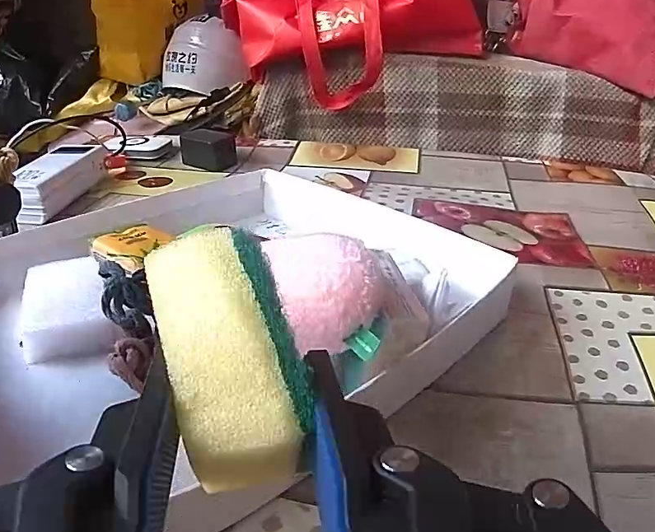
Q1. Estimate how far from the lens the spot at (568, 371) is. In centimetres, please.
A1. Approx. 27.2 cm.

Q2. Can you tell how far the spot at (639, 211) is from the camera (centimetres)?
A2. Approx. 47.5 cm.

Q3. Is the spot at (373, 221) nearer to the point the photo was taken from than the spot at (76, 420)?
A3. No.

Q4. Measure the spot at (639, 211) to the spot at (420, 185), straight line. In centimetres, please.
A4. Approx. 25.2 cm.

Q5. The spot at (420, 185) vs the spot at (170, 343), which is nearer the lens?
A5. The spot at (170, 343).

Q6. Can you tell how far the spot at (198, 419) is from the camera (centimetres)?
A6. Approx. 9.8 cm.

